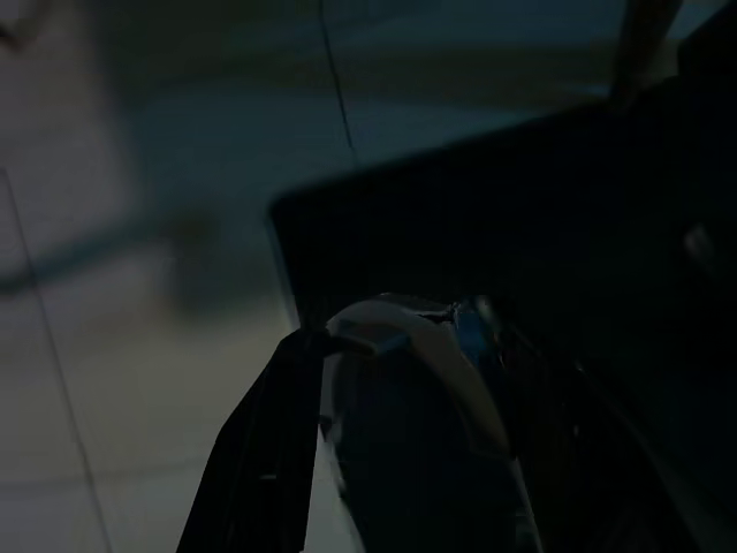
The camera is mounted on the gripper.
Question: Could you estimate how far the point at (71, 389) is from the camera?
Answer: 29.5in

Question: What's the camera's distance to the point at (283, 278)?
Answer: 26.3in

Question: For this image, determine the depth of the point at (335, 114).
Answer: 25.4in

Question: Tell me how much more distant the point at (28, 218) is than the point at (250, 433).
Answer: 26.7in

Question: Is the distance from the camera to the point at (464, 311) greater than the distance to the point at (55, 308)?
Answer: no

